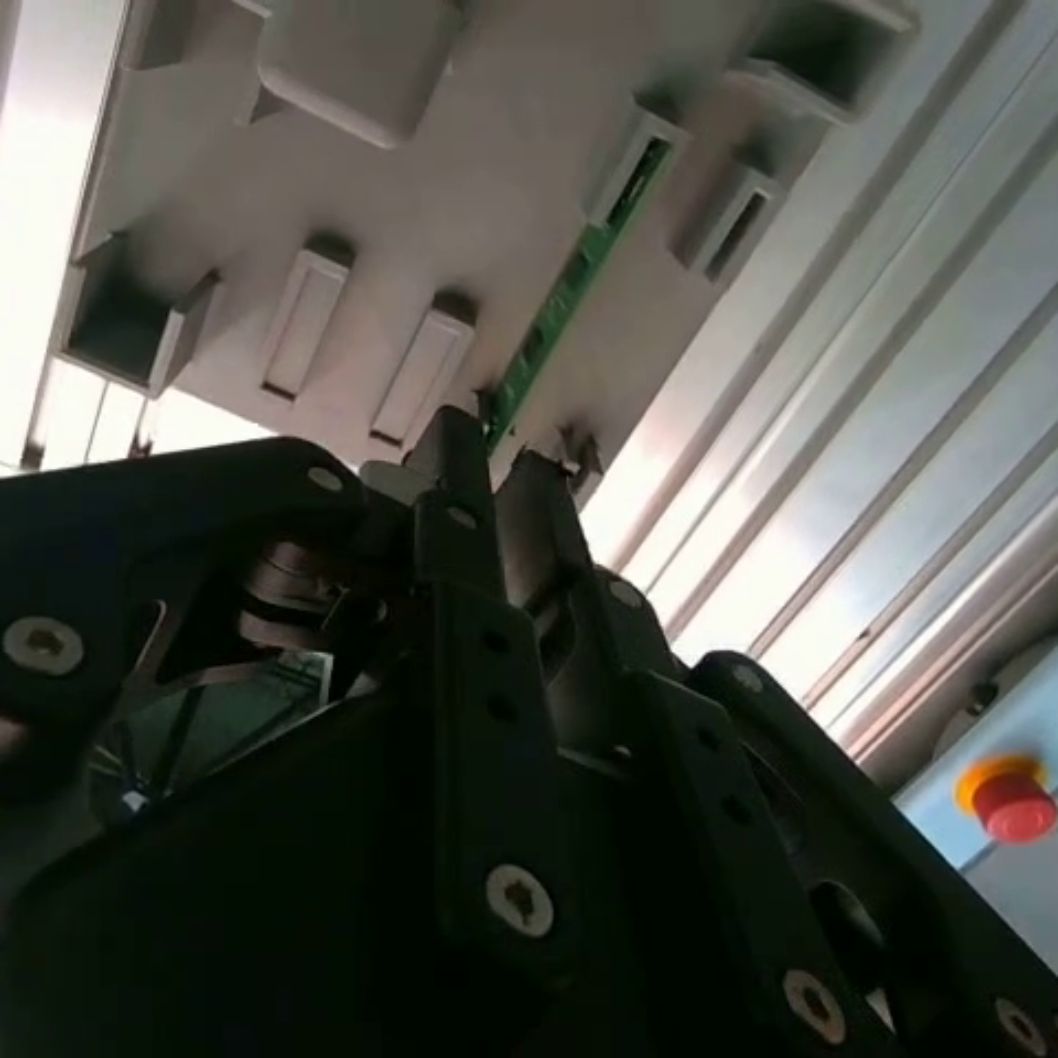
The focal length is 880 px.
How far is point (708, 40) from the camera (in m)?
0.262
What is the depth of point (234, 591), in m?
0.110
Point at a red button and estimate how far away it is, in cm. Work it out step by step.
Pixel: (1019, 814)
Opposite edges: (988, 780), (1040, 837)
Size in the image = √((1040 - 988)² + (837 - 780)²) = 77 px
Real size ≈ 3.0 cm
Distance = focal length · real size / size in the image = 880 · 3.0 / 77 = 34.3 cm
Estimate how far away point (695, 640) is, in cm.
39.0
